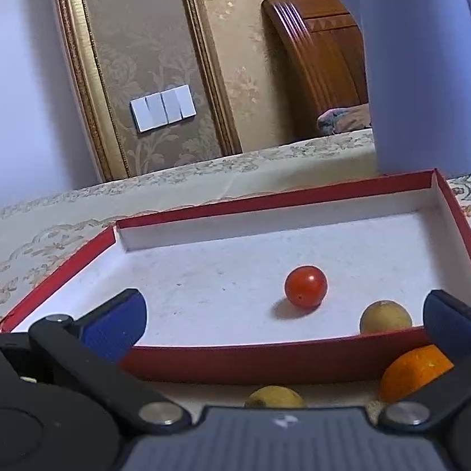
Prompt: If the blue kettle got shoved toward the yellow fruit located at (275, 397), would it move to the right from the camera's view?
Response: no

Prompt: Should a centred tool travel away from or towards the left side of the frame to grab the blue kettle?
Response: away from

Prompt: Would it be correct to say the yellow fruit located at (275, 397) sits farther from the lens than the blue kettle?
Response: no

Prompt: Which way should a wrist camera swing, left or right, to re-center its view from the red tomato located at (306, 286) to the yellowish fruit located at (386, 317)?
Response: right

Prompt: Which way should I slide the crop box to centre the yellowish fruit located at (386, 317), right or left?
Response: right

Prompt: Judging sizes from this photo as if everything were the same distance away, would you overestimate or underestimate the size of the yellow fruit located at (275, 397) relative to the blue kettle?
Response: overestimate

